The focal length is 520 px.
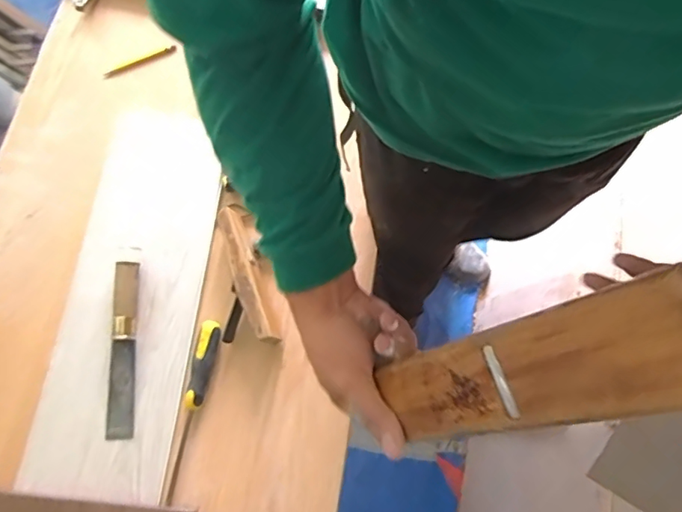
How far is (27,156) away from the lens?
80.2 centimetres

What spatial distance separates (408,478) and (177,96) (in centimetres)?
97.7

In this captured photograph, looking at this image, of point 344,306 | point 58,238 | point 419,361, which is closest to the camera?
point 419,361

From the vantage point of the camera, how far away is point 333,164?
16.56 inches

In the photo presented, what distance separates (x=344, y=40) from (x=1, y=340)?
0.62 meters

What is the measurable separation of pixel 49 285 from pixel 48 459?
24.6 cm

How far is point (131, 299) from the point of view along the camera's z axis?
2.316 ft

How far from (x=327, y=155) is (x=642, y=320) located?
0.26m

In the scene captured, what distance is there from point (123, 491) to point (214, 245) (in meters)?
0.34

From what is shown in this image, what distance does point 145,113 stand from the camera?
814mm

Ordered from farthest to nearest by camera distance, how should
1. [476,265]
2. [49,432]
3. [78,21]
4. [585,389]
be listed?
[476,265]
[78,21]
[49,432]
[585,389]

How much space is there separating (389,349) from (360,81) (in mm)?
249

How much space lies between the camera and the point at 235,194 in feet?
2.56

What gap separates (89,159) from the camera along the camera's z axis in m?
0.82

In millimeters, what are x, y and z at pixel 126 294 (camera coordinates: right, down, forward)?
(-289, 52, 702)

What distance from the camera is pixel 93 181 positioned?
32.36 inches

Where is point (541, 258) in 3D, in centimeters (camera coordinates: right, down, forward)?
(44.5, 0.6, 115.3)

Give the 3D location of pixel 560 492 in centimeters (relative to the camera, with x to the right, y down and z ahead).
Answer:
(38.3, 41.3, 90.9)

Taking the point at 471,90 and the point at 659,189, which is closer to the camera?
the point at 471,90

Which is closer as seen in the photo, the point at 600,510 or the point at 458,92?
the point at 458,92

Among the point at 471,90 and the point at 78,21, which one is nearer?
the point at 471,90

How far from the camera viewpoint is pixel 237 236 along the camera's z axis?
705 millimetres

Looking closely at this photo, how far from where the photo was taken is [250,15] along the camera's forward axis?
31.4 cm
